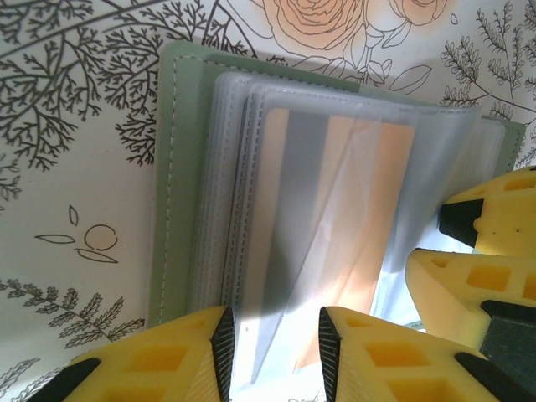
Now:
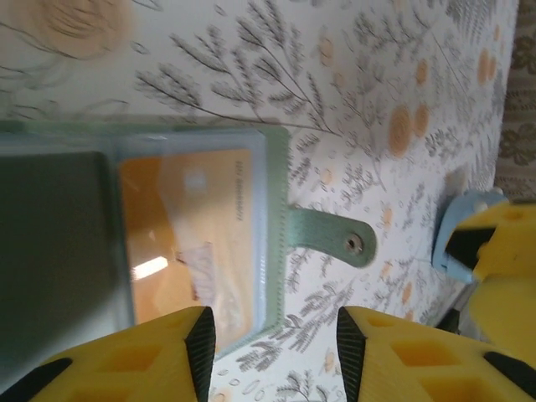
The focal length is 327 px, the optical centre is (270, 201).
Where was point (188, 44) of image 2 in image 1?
[486, 19]
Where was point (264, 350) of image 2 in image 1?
hidden
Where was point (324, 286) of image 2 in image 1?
hidden
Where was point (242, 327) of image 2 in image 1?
hidden
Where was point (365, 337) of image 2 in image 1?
on the gripper
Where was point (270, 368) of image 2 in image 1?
hidden
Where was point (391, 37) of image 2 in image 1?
out of view
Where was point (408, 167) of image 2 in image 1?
out of view
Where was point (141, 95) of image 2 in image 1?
[442, 63]
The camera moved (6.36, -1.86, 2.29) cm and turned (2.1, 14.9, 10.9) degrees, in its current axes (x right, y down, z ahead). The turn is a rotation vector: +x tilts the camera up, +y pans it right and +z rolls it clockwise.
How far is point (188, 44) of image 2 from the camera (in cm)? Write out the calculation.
Match in image 1: (486, 19)
Lens distortion: small
Without the rotation = (486, 19) rotated by (-2.1, -14.9, -10.9) degrees = (347, 28)
Parallax in x = 347 - 188 = 159 px
Pixels from centre = 347 - 270 = 77 px
Depth = (focal length * move right - pixels from centre * move ahead) / parallax = (327 * 6.36 - 77 * 2.29) / 159 = (2079.72 - 176.33) / 159 = 1903.39 / 159 = 12.0 cm
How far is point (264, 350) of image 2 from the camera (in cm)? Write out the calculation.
Match in image 1: hidden, so can't triangulate
Estimated depth ~ 17.7 cm
